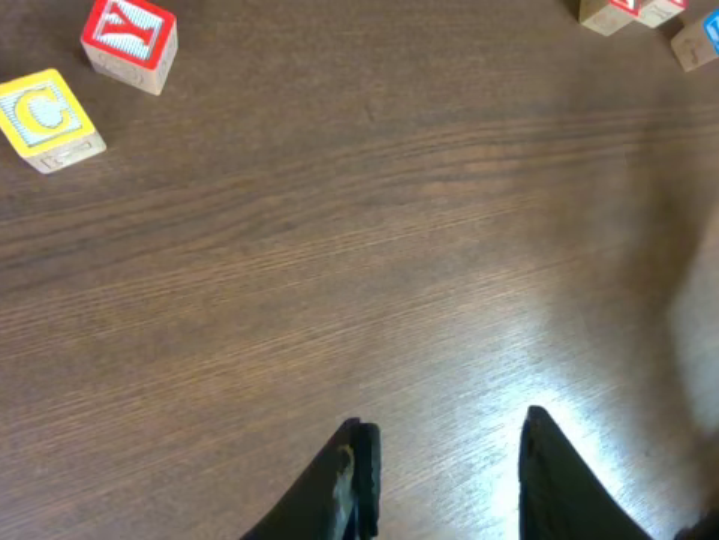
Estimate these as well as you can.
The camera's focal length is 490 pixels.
Query: Sideways move to line up with the cube at pixel column 39, row 117, please. Report lengths in mm.
Result: left 165 mm
Query: In the wrist camera, up or down from the end effector centerline, how far is the cube at pixel column 39, row 117, in mm?
Result: up 41 mm
Query: Given the gripper's current pointing direction, how far ahead of the fingertips is the cube at pixel column 39, row 117, in mm?
Result: 140 mm
